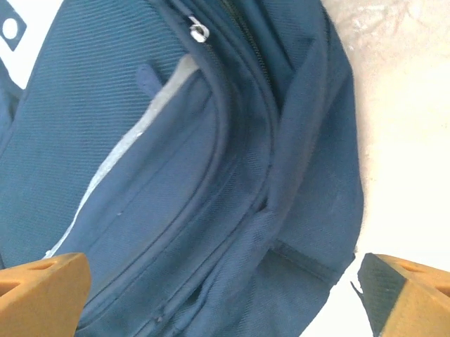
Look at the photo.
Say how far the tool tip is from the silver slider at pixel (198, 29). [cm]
11.0 cm
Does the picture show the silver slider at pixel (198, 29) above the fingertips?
yes
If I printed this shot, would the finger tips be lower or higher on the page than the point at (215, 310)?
higher
